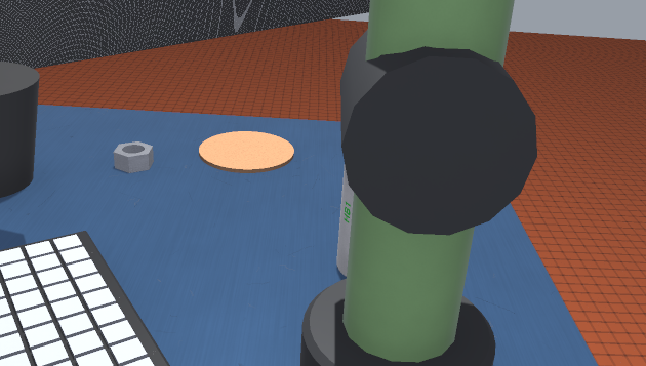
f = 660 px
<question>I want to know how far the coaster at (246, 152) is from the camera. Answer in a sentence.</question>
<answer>The z-distance from the camera to the coaster at (246, 152) is 675 mm.</answer>
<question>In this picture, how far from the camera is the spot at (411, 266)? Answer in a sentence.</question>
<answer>The z-distance from the camera to the spot at (411, 266) is 335 mm.</answer>
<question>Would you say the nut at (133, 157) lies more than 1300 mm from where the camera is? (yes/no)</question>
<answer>no</answer>
